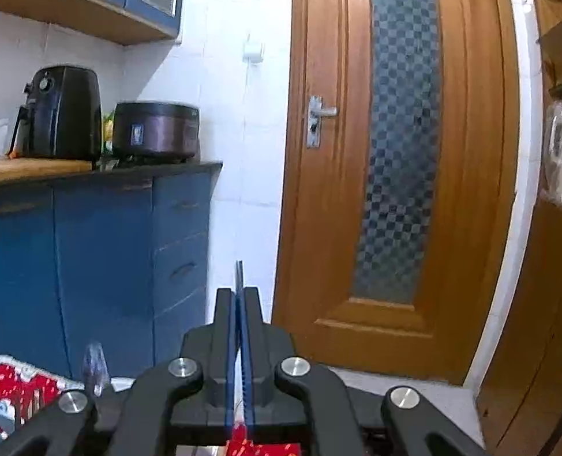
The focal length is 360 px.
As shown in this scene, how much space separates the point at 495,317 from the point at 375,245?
57.9 cm

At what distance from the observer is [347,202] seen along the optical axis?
1250 mm

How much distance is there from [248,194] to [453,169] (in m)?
0.78

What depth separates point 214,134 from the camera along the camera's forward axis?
4.455ft

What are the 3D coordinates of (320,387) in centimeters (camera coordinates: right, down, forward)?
(1.0, 3.6, 7.3)

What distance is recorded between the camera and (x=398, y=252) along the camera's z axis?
1.25m

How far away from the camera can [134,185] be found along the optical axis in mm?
916

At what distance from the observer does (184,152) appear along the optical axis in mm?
1171

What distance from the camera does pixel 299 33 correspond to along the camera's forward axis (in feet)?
3.83

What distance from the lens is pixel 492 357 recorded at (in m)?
1.09

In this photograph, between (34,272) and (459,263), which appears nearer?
(34,272)

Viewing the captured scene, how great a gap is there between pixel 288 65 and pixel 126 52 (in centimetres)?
79.1

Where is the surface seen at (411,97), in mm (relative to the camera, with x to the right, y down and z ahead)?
(469, -445, 1127)

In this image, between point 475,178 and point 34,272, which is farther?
point 475,178

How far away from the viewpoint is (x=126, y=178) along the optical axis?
2.872ft

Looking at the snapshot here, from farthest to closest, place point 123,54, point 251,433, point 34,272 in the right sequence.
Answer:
point 123,54
point 34,272
point 251,433

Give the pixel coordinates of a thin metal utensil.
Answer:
(240, 277)

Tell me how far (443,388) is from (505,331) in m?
0.39
